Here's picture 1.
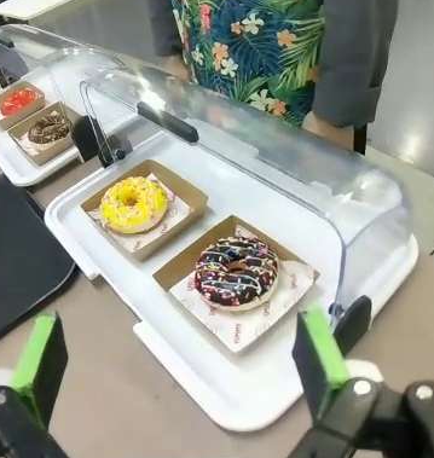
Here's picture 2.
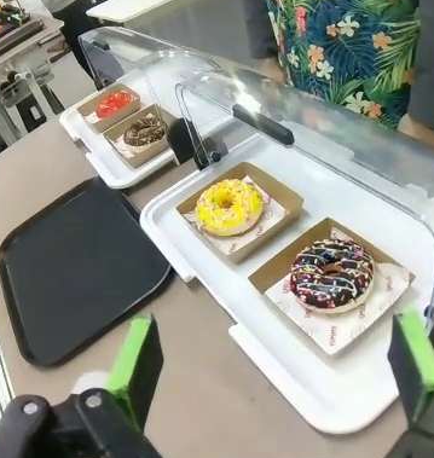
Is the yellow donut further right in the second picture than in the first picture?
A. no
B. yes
B
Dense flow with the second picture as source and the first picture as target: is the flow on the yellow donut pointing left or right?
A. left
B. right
A
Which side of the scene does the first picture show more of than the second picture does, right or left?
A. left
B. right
B
